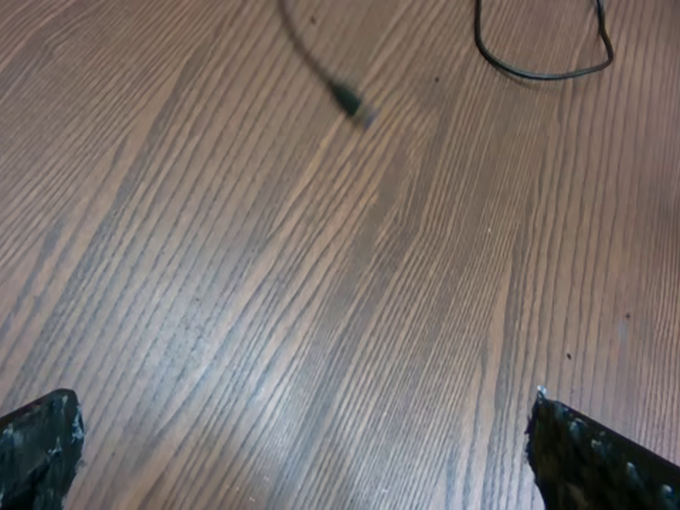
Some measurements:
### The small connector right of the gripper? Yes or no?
Yes

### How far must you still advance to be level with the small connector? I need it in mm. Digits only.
307

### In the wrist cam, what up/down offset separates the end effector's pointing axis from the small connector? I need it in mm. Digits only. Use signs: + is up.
20

